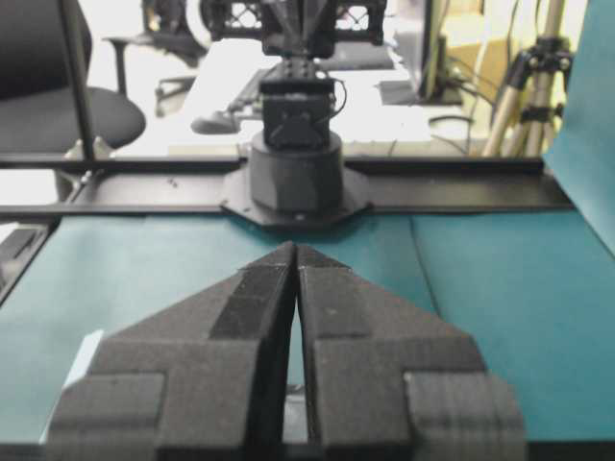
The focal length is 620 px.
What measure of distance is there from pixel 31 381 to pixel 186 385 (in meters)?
0.526

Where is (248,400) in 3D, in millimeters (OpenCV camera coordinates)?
(-7, 21, 83)

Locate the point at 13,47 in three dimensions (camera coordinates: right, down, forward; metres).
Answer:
(-0.819, -0.544, 1.764)

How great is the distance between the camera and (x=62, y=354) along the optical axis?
1.887ft

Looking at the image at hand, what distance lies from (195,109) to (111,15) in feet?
7.422

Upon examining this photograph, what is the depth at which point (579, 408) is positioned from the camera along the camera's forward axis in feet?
1.726

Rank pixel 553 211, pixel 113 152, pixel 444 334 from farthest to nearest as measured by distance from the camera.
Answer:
pixel 113 152
pixel 553 211
pixel 444 334

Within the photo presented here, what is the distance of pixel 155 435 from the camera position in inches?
3.07

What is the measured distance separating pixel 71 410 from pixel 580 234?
2.629 ft

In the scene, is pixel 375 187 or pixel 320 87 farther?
pixel 375 187

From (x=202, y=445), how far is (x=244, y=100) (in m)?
1.201

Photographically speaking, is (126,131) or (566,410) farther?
(126,131)

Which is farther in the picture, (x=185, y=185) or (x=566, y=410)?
(x=185, y=185)

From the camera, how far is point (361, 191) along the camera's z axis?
0.819 m

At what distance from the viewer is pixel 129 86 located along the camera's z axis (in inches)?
73.19

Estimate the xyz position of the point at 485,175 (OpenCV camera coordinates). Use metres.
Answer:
(0.270, -0.096, 0.925)

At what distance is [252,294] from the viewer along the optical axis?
0.112 m

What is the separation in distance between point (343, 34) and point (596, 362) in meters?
0.420

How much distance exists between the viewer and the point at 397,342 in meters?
0.087

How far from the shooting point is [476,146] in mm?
1111

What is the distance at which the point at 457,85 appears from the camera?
135.6 cm

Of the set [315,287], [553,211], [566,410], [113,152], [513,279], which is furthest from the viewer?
[113,152]

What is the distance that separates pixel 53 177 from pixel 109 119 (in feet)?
2.680
